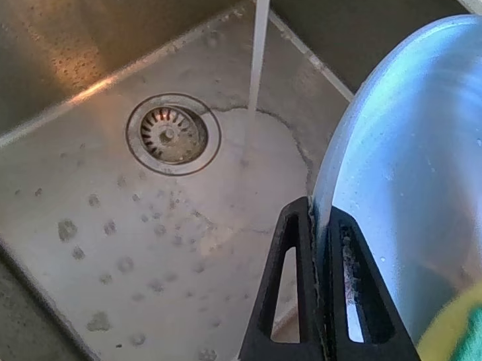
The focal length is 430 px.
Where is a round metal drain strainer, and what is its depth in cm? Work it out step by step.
Position in the image: (172, 126)
Endpoints: (126, 134), (219, 134)
Size in pixels = 219 - 126 = 93 px
True size: about 11.4 cm
Distance from the camera = focal length * true size / size in pixels = 430 * 11.4 / 93 = 52.7 cm
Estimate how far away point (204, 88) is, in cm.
56.8
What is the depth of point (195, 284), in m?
0.485
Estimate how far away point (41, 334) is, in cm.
37.2
